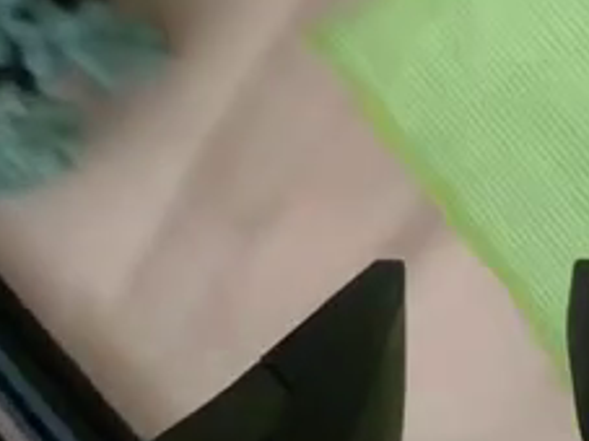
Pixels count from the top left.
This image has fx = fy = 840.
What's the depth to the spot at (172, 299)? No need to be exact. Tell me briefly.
About 29cm.
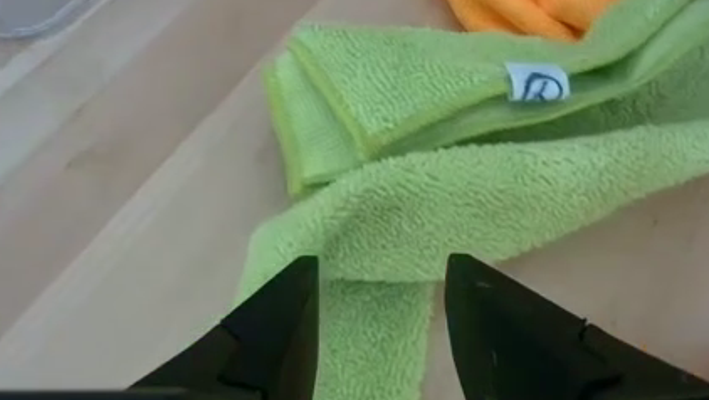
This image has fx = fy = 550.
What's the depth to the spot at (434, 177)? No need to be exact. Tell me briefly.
About 16cm.
